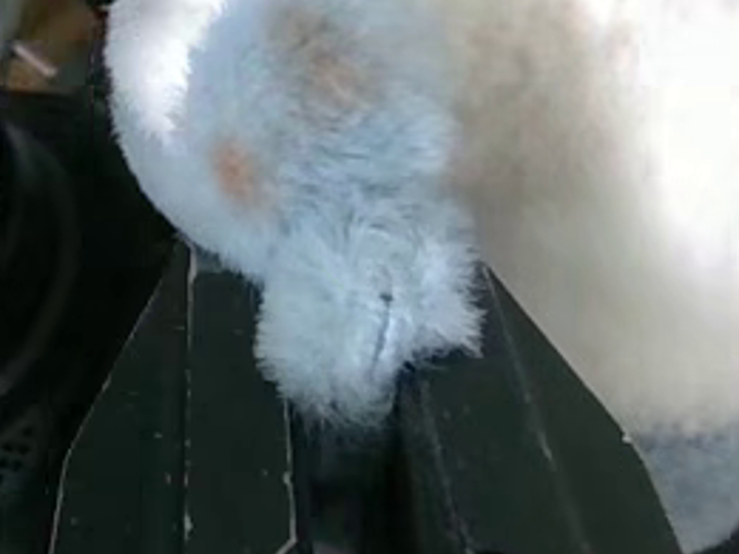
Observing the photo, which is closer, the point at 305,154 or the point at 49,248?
the point at 305,154

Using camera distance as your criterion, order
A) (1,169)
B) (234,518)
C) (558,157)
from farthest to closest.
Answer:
(1,169) > (558,157) > (234,518)

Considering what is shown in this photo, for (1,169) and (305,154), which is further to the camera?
(1,169)

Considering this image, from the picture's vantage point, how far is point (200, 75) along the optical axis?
7.8 centimetres

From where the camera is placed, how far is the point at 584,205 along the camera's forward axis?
0.092 meters

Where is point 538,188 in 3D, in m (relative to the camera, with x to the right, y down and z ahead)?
(0.013, -0.007, 0.090)

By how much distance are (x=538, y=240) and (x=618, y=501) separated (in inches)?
1.02

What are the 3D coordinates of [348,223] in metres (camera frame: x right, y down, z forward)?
(-0.001, -0.003, 0.073)

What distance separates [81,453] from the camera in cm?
6.8

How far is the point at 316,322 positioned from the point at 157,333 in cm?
1.1

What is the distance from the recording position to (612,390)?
0.096 m

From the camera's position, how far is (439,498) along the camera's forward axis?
0.225 ft

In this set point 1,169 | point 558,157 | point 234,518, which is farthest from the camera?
point 1,169

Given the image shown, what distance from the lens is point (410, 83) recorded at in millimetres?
74

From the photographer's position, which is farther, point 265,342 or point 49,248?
point 49,248

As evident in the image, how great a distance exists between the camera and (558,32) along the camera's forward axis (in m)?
0.089

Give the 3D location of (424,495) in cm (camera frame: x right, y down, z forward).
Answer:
(0.3, 1.3, 6.9)

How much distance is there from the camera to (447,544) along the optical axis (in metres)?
0.067

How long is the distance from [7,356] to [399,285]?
0.262 meters

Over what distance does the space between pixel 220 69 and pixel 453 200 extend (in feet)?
0.059

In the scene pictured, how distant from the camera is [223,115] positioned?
0.249ft

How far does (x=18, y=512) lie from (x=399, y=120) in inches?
10.76
